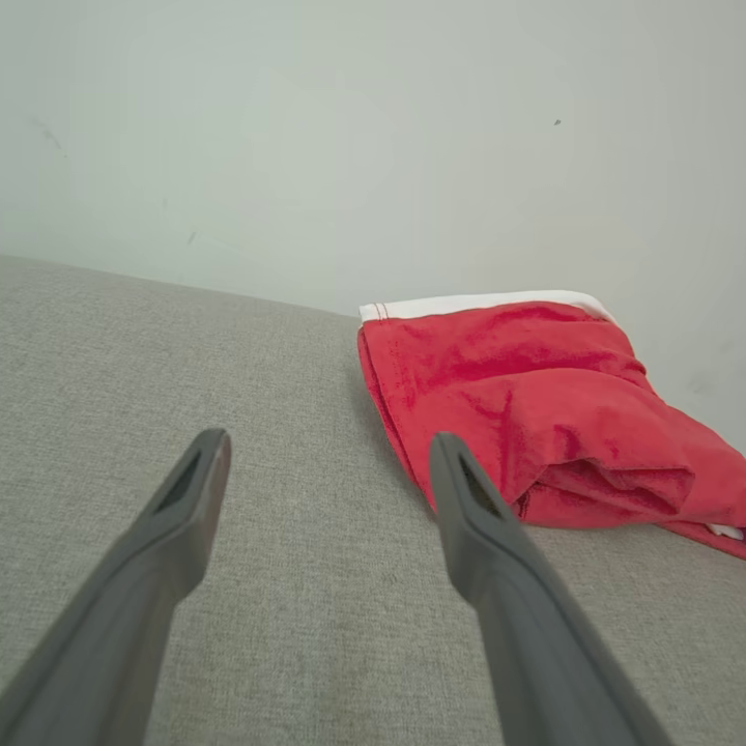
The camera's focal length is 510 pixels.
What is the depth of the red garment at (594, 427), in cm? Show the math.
Actual size ≈ 11.4 cm
Edges: (573, 528), (616, 327)
Apparent size = sqrt((616 - 573)^2 + (528 - 327)^2) = 206 px
Depth = focal length * actual size / apparent size = 510 * 11.4 / 206 = 28.2 cm
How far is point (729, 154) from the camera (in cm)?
55.4
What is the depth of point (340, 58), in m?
0.502
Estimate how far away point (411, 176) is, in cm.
56.1
